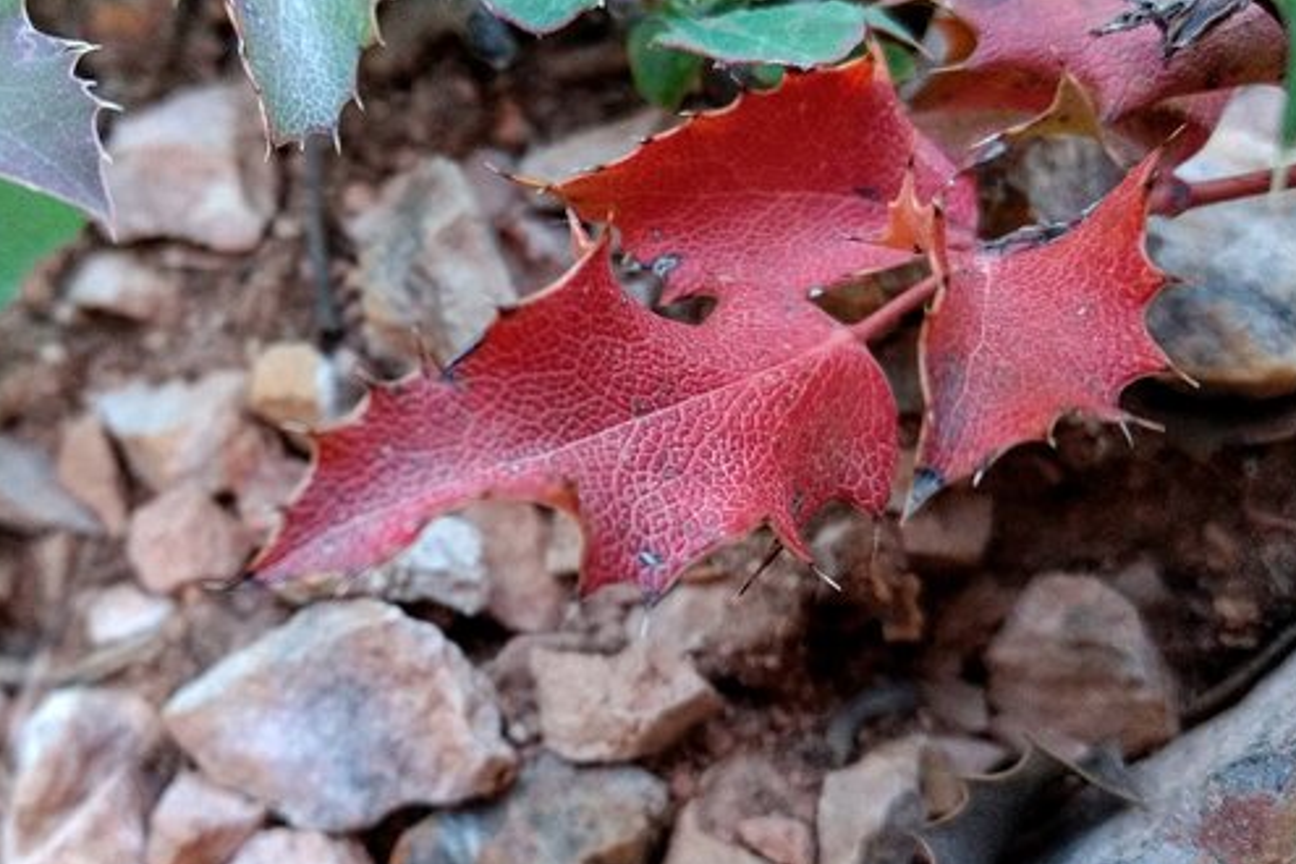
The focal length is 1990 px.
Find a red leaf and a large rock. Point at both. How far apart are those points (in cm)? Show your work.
Red leaf: pixel (606, 433), depth ≈ 15.1 cm
Large rock: pixel (346, 718), depth ≈ 18.2 cm
Difference across the image ≈ 3.5 cm
Depth difference = 18.2 - 15.1 = 3.1 cm
Distance = sqrt(difference across the image^2 + depth difference^2) = sqrt(3.5^2 + 3.1^2) = 4.7 cm
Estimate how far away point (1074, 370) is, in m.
0.15
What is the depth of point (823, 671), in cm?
18.2
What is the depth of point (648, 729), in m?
0.18
